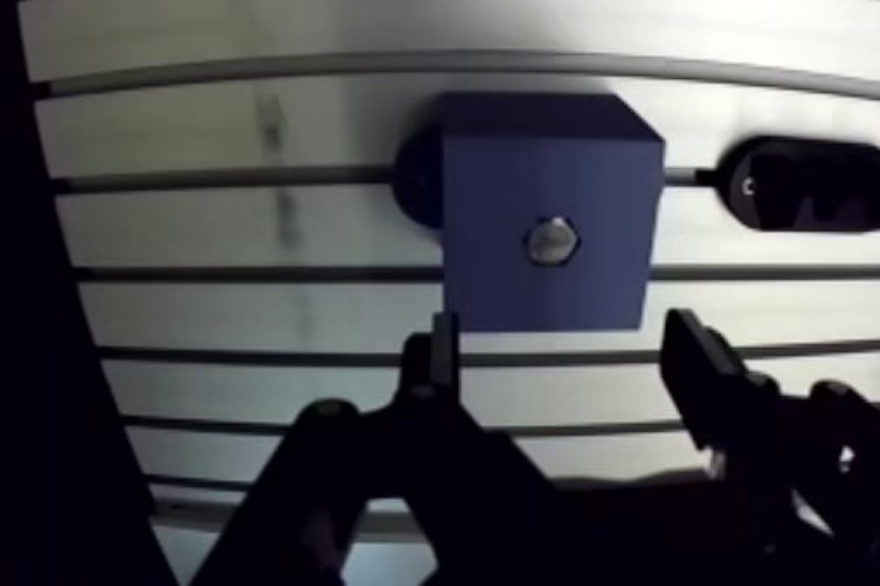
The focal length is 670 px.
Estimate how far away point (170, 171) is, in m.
0.293
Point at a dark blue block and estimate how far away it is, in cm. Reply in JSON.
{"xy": [550, 152], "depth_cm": 21.2}
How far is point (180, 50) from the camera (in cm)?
26.1
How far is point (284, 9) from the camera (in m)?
0.254
